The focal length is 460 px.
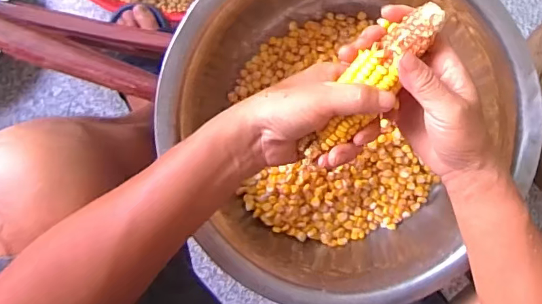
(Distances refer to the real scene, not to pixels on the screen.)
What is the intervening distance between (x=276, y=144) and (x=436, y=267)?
0.197 meters

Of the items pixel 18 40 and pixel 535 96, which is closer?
pixel 535 96

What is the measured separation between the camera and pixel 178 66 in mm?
408

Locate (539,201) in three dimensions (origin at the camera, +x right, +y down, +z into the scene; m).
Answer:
(0.549, 0.104, 0.870)

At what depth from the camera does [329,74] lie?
37.6 centimetres

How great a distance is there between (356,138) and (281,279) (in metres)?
0.149

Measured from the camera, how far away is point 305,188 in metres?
0.486

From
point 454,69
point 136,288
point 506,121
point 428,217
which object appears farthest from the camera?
point 428,217

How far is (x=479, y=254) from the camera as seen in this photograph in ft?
1.250

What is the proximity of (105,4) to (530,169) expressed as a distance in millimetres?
758

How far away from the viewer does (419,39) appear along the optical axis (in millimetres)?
341

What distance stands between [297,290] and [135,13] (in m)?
0.560

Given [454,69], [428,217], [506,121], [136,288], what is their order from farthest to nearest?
[428,217] → [506,121] → [136,288] → [454,69]

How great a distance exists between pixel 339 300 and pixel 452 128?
0.193 m

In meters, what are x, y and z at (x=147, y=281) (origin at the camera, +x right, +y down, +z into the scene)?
(-0.091, 0.098, 0.386)

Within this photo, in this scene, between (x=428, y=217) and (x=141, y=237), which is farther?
(x=428, y=217)

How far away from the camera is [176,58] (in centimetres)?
40.4

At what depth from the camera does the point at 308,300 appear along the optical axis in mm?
425

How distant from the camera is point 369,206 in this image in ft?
1.655

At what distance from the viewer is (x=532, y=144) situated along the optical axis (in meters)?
0.403

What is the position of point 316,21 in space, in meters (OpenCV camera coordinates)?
(0.051, -0.144, 0.493)

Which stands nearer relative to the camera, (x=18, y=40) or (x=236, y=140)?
(x=236, y=140)

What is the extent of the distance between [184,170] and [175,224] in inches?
1.70
